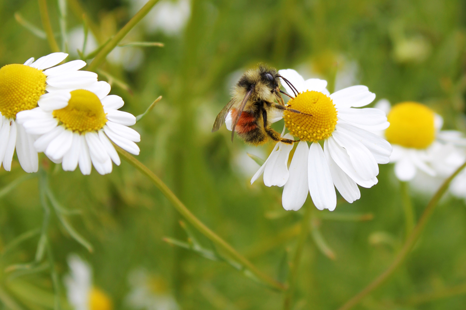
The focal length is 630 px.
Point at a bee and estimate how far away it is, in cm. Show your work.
Pixel: (255, 106)
Edges: (244, 140), (267, 67)
Size in pixels = √((267 - 244)² + (140 - 67)²) = 77 px
Physical size ≈ 1.3 cm
Depth = focal length · physical size / size in pixels = 630 · 1.3 / 77 = 10.6 cm
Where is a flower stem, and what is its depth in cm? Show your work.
Pixel: (198, 222)
Edges: (114, 145), (285, 289)
Size in pixels = √((285 - 114)² + (289 - 145)²) = 224 px
Physical size ≈ 3.4 cm
Depth = focal length · physical size / size in pixels = 630 · 3.4 / 224 = 9.6 cm
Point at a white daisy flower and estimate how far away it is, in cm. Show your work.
Pixel: (337, 143)
Edges: (295, 210), (350, 87)
Size in pixels = √((350 - 295)² + (210 - 87)²) = 135 px
Physical size ≈ 2.1 cm
Depth = focal length · physical size / size in pixels = 630 · 2.1 / 135 = 9.8 cm
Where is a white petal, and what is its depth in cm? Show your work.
Pixel: (297, 179)
Edges: (291, 209), (304, 141)
Size in pixels = √((304 - 291)² + (209 - 141)²) = 69 px
Physical size ≈ 1.0 cm
Depth = focal length · physical size / size in pixels = 630 · 1.0 / 69 = 9.1 cm
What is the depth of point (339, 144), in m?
0.098
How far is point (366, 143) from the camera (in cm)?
9.7
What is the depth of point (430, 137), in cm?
13.1
